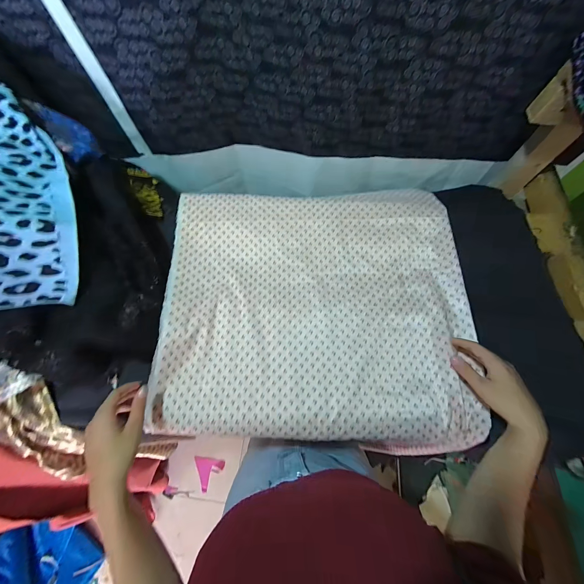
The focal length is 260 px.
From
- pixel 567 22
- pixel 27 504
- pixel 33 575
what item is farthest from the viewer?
pixel 33 575

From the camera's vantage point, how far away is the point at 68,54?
473 mm

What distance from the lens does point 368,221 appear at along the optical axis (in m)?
0.554

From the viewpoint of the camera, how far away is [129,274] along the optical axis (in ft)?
1.416

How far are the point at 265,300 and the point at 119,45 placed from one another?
0.526 m

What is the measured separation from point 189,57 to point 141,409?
62.6 cm

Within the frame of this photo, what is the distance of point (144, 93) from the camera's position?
1.740 feet

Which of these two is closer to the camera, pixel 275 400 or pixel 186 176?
pixel 275 400

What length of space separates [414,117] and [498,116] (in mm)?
170

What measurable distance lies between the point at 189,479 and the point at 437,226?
1306mm

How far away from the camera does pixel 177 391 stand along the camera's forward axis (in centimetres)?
43.0

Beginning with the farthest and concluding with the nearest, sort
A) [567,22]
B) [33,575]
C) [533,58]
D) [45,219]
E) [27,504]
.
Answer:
[33,575] > [27,504] > [533,58] > [567,22] > [45,219]

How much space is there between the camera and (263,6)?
424 mm

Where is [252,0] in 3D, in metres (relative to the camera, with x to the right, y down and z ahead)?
(-0.064, -0.471, 0.419)

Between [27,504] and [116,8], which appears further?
[27,504]

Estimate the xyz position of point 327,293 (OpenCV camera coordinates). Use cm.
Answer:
(7.0, 0.2, 50.4)

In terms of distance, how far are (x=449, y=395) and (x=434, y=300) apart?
17.1 centimetres

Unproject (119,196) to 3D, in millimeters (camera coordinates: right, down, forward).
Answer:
(-296, -163, 446)

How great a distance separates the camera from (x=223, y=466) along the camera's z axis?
3.645 ft

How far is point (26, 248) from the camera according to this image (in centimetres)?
33.8

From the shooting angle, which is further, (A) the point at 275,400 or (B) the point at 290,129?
(B) the point at 290,129

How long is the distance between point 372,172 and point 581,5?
410mm

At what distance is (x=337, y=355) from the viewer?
455mm
